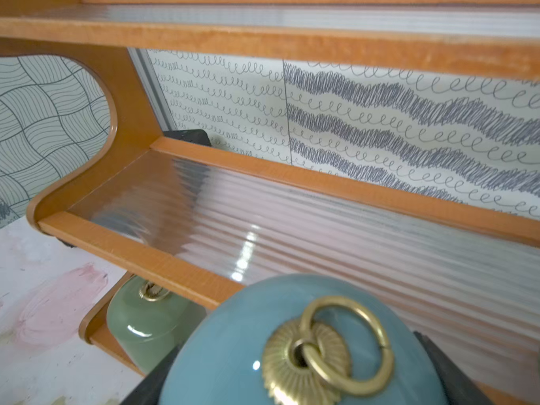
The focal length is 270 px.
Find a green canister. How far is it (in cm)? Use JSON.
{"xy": [151, 318], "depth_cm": 22.4}
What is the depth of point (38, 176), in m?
0.52
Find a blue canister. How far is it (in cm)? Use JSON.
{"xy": [223, 402], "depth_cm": 5.9}
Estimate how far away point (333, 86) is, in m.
0.36
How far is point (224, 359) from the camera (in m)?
0.06
